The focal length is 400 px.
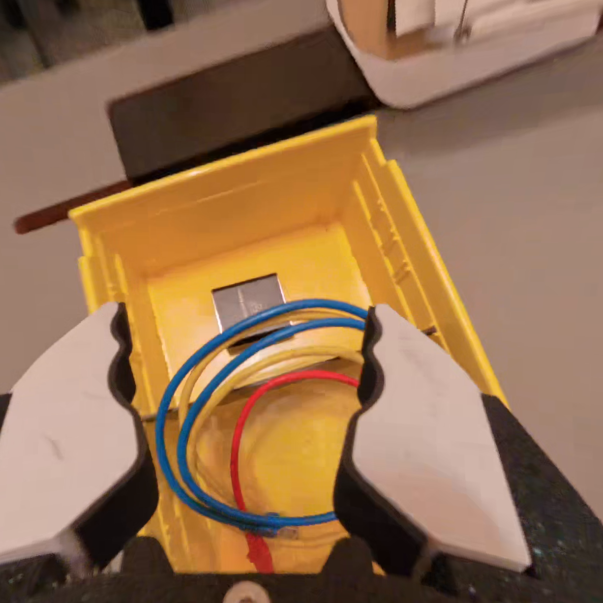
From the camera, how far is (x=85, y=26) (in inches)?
53.64

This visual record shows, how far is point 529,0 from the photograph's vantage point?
0.31 metres

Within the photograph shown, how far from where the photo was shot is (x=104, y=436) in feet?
0.23

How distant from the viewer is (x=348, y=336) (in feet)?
0.97

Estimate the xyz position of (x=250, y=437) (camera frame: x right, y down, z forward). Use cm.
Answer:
(-4.4, 11.1, 30.7)

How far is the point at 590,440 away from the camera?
0.33 meters

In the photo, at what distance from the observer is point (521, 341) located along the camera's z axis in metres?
0.35

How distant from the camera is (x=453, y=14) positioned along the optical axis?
11.56 inches

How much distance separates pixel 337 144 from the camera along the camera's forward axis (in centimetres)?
28.8

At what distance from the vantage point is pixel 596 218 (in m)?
0.38

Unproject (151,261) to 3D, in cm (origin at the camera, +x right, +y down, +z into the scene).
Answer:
(-12.9, -3.2, 32.5)

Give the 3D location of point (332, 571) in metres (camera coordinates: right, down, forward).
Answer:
(0.004, 0.039, 0.054)
